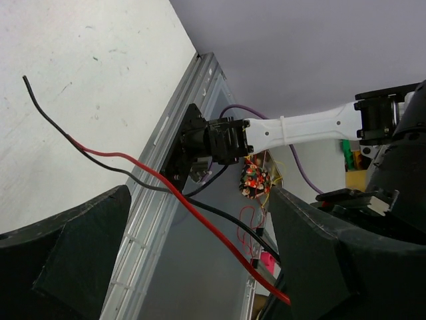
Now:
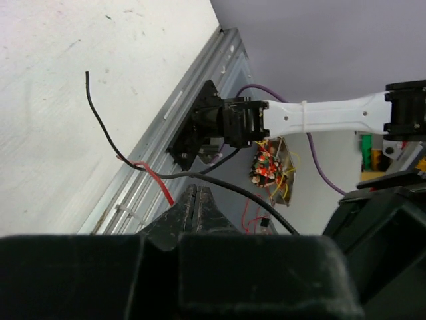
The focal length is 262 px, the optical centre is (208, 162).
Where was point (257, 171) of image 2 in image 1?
[246, 183]
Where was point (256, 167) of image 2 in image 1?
[245, 180]
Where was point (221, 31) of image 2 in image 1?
[198, 56]
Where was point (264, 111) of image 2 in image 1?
[246, 129]
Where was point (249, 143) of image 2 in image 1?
[236, 159]
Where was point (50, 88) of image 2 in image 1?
[48, 130]
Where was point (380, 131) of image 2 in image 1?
[354, 137]
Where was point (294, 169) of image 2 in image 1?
[281, 177]
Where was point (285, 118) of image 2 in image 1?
[266, 133]
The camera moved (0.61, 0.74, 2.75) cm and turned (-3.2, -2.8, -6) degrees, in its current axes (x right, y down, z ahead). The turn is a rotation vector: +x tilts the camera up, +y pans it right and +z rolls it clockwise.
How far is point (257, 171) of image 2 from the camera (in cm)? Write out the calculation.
Same point in image 1: (246, 183)
Lens distortion: small
Without the rotation = (246, 183) rotated by (3.2, 2.8, 6) degrees = (257, 173)
Parallax in y = 173 - 171 = 2 px, too small to triangulate
Estimated depth ≈ 74.4 cm
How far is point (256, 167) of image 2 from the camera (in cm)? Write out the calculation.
Same point in image 1: (245, 180)
Lens distortion: small
Without the rotation = (245, 180) rotated by (3.2, 2.8, 6) degrees = (257, 170)
Parallax in y = 170 - 167 = 3 px, too small to triangulate
Estimated depth ≈ 74.6 cm
